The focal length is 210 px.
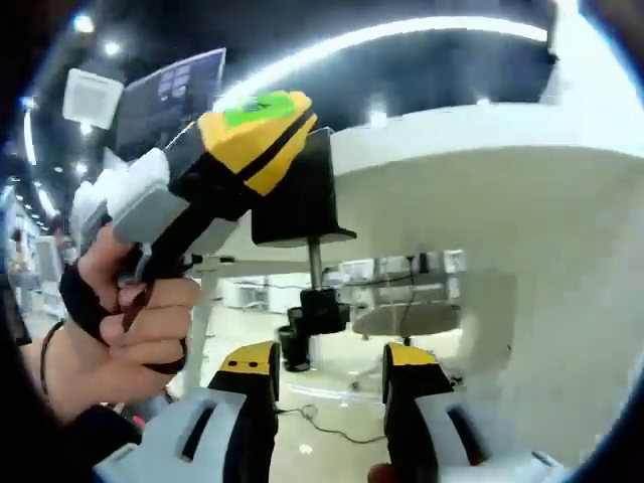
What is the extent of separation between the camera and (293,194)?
100mm

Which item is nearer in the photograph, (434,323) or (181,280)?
(181,280)

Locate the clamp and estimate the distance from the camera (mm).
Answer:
(302, 201), 98 mm

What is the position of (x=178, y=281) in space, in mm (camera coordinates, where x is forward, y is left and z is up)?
(102, 92, -24)

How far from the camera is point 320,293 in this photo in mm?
113

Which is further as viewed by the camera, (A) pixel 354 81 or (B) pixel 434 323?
(A) pixel 354 81

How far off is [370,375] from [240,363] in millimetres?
1295

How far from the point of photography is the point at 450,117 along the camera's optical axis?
2.91 inches

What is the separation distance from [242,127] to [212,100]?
2.784 feet

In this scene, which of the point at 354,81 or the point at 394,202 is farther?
the point at 354,81

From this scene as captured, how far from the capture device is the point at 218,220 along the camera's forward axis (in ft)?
0.328

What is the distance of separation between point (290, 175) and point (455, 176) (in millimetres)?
86

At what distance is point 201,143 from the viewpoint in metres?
0.064

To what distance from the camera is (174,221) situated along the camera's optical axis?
7.7 cm

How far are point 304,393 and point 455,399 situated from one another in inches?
48.62

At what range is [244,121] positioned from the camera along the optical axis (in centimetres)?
6.9

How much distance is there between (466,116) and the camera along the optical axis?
71mm

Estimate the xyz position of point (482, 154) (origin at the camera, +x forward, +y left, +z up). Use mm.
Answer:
(72, -67, 39)
